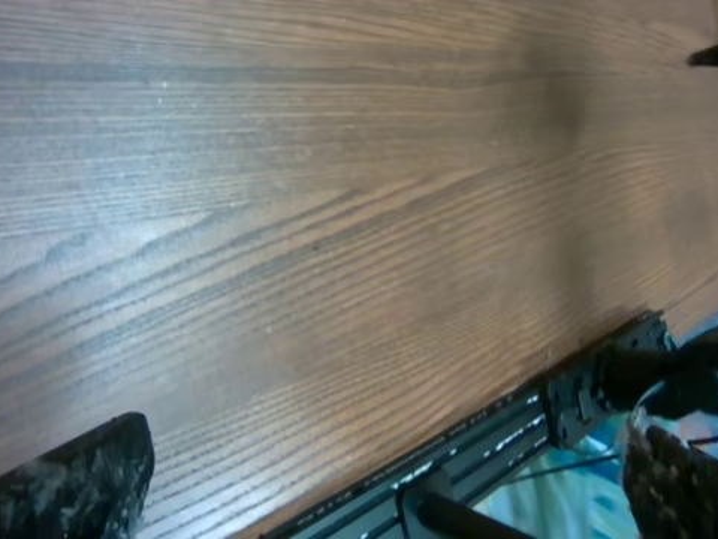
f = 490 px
Prompt: Work out how much farther the spot at x=464, y=379 lies from the camera than the spot at x=308, y=105 does. Tell me briefly.
Response: By about 5.7 centimeters.

Prompt: Please determine how far apart the spot at x=694, y=180 and the spot at x=609, y=286 are. Tell me briefly.
Response: Close to 29.4 centimeters.

Prompt: Is it the spot at x=106, y=428 or the spot at x=344, y=99 that's farther from the camera? Tell me briefly.
Response: The spot at x=344, y=99 is more distant.

Prompt: Out of the spot at x=150, y=404 and the spot at x=694, y=180, which one is the farther away? Tell me briefly.
Response: The spot at x=694, y=180 is the farther one.

Prompt: What's the straight distance from the spot at x=464, y=379 over to the spot at x=150, y=404? Tell me briefly.
Response: My estimate is 24.4 centimeters.

Prompt: What's the distance to the spot at x=609, y=286 from the camera position? Tell me briefly.
Response: It's about 53.7 centimeters away.

